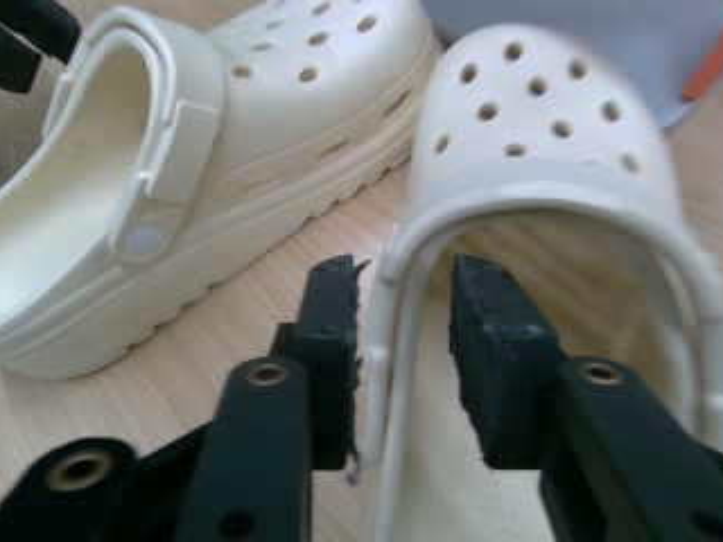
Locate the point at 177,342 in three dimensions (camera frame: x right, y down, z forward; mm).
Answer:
(-87, 34, 234)

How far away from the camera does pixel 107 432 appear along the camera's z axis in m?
0.220

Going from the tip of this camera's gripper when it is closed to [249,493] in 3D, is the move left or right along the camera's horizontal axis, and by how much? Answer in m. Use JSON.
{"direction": "left", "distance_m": 0.021}

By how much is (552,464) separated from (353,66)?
0.585ft

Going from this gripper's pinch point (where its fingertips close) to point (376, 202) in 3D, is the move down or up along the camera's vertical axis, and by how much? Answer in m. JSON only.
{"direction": "up", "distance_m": 0.041}

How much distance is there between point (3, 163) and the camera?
1.047ft

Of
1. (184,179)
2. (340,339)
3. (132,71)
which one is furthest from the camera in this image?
(132,71)

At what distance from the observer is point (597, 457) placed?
0.058m

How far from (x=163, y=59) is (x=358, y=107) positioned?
0.080 meters

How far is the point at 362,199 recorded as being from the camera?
0.249m

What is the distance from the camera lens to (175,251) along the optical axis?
210mm

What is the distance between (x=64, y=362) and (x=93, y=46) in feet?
0.446

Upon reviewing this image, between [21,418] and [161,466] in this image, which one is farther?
[21,418]

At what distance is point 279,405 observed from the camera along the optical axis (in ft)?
0.215

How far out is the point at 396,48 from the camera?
212 mm

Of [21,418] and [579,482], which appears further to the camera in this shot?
[21,418]

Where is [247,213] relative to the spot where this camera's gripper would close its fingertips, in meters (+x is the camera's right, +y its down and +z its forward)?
(-0.060, -0.032, 0.107)

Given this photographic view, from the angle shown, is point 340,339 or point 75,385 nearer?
point 340,339

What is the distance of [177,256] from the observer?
212 mm

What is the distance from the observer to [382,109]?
222 mm

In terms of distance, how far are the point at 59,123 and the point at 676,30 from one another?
29.9 centimetres

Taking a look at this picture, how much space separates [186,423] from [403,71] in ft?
0.597

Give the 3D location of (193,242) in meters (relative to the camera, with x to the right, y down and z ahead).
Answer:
(-0.072, -0.012, 0.212)

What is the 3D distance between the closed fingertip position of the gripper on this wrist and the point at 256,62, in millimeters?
136

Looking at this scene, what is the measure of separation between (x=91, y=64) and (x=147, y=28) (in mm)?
46

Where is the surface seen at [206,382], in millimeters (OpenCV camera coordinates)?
(-69, 50, 221)

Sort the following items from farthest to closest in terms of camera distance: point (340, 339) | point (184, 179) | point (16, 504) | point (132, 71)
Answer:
point (132, 71)
point (184, 179)
point (340, 339)
point (16, 504)
